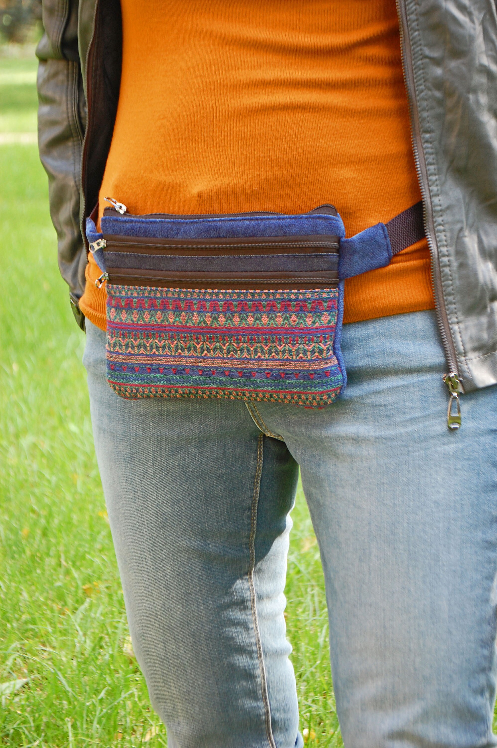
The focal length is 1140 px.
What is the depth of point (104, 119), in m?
1.249
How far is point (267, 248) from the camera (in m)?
1.062
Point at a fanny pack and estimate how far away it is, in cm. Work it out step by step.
Location: (233, 300)
Edge pixels: (107, 315), (421, 237)
Size in the image = √((421 - 107)² + (315 - 237)²) = 324 px
Real size ≈ 30.6 cm
Distance from the camera = focal length · real size / size in the image = 1140 · 30.6 / 324 = 107.7 cm
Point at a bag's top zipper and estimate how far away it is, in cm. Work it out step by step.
Location: (217, 244)
Edge pixels: (92, 246), (338, 244)
Size in the image = √((338 - 92)² + (246 - 244)²) = 246 px
Real size ≈ 23.2 cm
Distance from the camera = focal length · real size / size in the image = 1140 · 23.2 / 246 = 107.5 cm
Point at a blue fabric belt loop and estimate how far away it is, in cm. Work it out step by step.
Location: (365, 251)
Edge pixels: (338, 271), (388, 234)
Size in the image = √((388 - 338)² + (271 - 234)²) = 62 px
Real size ≈ 5.7 cm
Distance from the camera = focal length · real size / size in the image = 1140 · 5.7 / 62 = 104.8 cm
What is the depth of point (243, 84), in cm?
107.7
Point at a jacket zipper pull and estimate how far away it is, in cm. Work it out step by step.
Location: (454, 401)
Edge pixels: (452, 372), (454, 430)
Size in the image = √((454 - 452)² + (430 - 372)²) = 58 px
Real size ≈ 5.3 cm
Distance from the camera = focal length · real size / size in the image = 1140 · 5.3 / 58 = 104.2 cm
